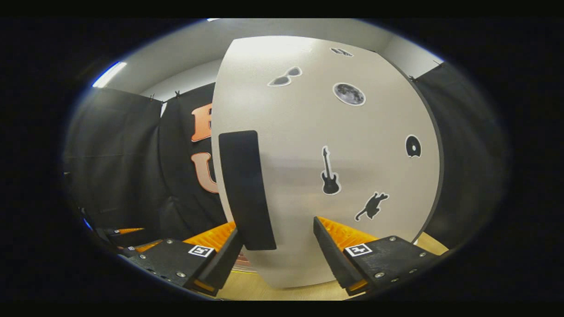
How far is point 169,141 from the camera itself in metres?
0.92

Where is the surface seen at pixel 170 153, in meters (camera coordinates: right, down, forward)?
(-0.881, -0.055, 0.913)

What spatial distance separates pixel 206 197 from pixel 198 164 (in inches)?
11.19

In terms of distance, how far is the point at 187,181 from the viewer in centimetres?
93.0

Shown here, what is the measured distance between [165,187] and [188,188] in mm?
211

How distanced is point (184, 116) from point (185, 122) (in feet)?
0.25

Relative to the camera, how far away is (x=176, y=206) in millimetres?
865

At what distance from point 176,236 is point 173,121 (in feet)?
3.58

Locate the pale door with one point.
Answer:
(334, 169)

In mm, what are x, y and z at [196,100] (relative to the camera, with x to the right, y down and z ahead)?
(-669, -521, 926)

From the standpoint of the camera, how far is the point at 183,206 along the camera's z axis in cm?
90.2

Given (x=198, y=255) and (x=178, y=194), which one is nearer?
(x=198, y=255)

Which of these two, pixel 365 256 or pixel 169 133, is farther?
pixel 169 133

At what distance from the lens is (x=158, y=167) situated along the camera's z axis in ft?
2.74

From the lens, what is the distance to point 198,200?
94.7cm

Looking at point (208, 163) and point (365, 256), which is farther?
point (208, 163)

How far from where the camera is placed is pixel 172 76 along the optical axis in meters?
1.43

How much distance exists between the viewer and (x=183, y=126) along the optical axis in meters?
0.92
